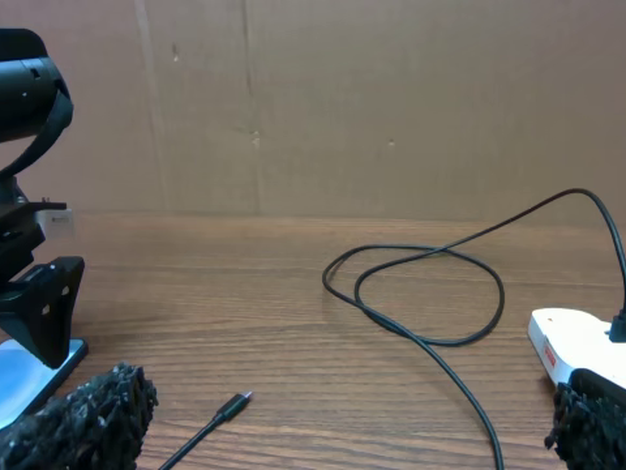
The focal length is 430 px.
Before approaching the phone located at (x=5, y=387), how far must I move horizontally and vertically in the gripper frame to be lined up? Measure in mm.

left by 272 and down by 169

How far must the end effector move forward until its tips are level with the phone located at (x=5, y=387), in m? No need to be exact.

0.17

